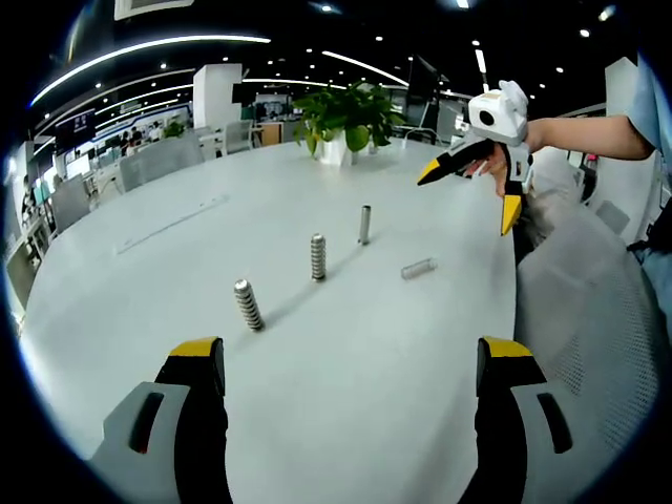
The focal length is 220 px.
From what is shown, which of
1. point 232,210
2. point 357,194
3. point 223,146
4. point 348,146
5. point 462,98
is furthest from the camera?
point 462,98

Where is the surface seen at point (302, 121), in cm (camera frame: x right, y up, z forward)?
(-14.9, 43.7, 69.0)

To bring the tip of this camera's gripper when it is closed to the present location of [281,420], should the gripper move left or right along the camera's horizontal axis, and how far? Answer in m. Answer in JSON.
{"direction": "left", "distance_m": 0.050}

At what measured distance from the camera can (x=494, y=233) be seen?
379mm

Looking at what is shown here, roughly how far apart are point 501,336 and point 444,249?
6.62 inches

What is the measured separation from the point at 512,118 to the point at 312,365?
0.345 m

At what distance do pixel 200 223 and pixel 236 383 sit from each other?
1.079ft

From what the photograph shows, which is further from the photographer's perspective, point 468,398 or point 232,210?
point 232,210

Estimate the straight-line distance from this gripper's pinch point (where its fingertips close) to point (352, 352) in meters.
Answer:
0.073

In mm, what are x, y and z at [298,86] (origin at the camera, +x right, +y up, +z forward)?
(-1308, 4466, 5021)

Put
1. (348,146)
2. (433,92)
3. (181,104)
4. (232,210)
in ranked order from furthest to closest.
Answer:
(181,104), (433,92), (348,146), (232,210)

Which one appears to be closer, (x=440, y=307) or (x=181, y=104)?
(x=440, y=307)

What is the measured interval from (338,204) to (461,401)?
0.391 meters

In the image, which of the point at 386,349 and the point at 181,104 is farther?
the point at 181,104

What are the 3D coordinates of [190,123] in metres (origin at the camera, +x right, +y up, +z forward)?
(-3.932, 3.098, 4.009)

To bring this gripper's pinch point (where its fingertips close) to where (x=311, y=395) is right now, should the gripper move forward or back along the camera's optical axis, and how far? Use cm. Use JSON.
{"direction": "forward", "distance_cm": 2.8}

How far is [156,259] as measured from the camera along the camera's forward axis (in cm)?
26.0

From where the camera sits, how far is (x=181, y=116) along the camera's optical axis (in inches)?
149.28

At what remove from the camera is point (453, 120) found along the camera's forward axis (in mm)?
4661

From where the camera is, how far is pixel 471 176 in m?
0.769

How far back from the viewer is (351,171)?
0.659m

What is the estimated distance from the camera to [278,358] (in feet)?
0.554

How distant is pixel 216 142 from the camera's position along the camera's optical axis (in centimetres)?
246.4

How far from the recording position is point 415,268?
26.7 cm

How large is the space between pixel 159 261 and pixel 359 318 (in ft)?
1.022

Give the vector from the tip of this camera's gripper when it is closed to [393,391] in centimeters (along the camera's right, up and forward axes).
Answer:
(3.5, -5.8, 3.2)

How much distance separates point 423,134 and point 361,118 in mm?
1487
